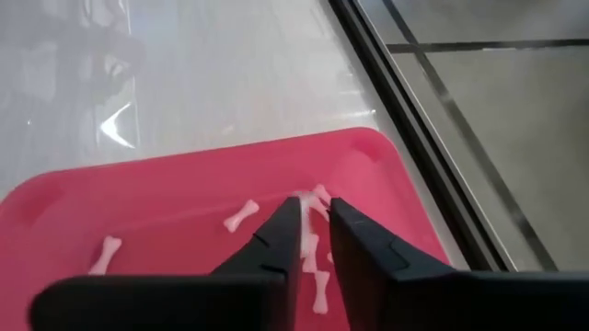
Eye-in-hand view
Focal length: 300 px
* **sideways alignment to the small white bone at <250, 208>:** 0.039 m left
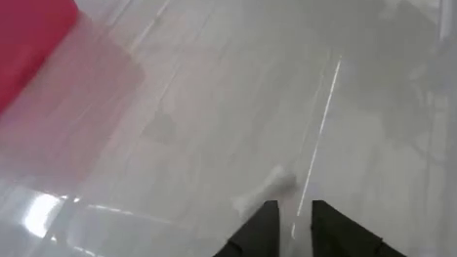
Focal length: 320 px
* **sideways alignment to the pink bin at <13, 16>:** 0.148 m left
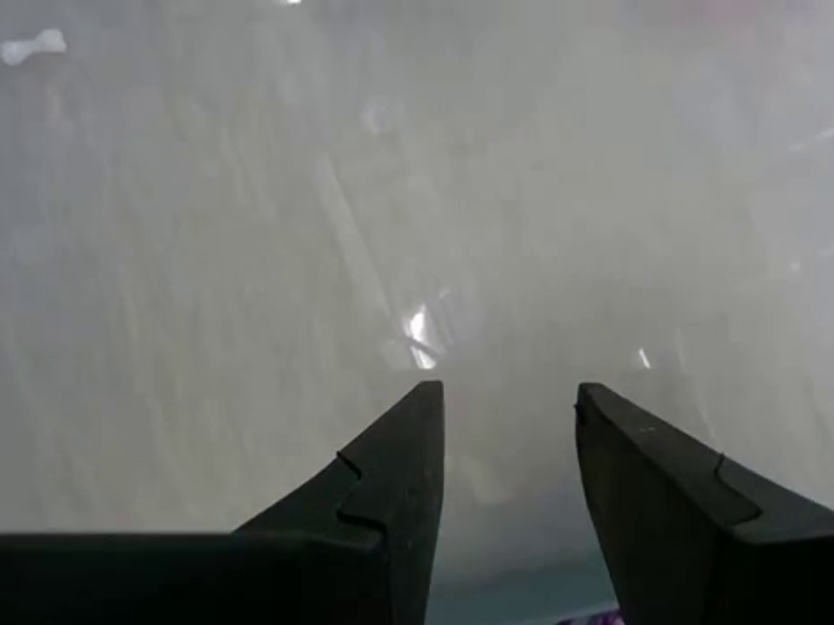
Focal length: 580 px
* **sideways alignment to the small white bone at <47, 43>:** 0.179 m left
